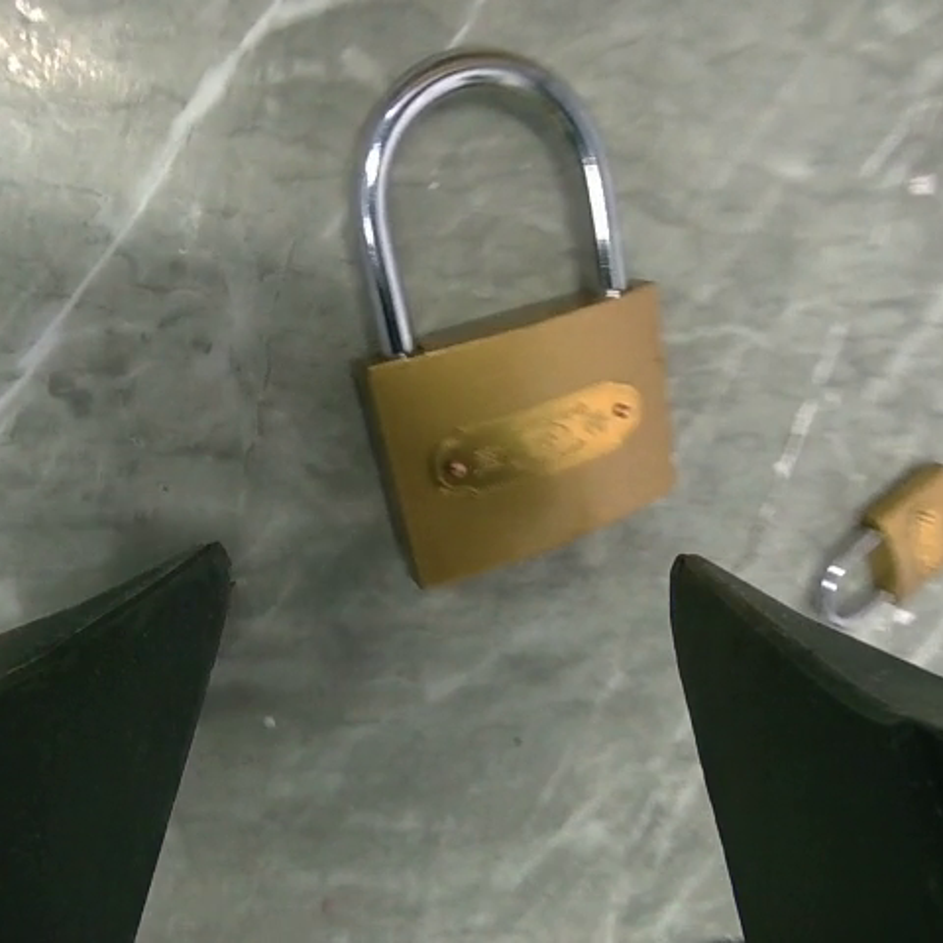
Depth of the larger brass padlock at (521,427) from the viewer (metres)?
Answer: Depth: 0.158 metres.
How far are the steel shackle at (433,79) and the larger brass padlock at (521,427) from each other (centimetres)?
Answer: About 6.9 centimetres.
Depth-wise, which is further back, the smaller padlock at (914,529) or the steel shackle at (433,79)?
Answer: The smaller padlock, by depth.
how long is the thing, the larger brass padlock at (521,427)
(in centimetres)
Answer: About 10.1 centimetres, I think.
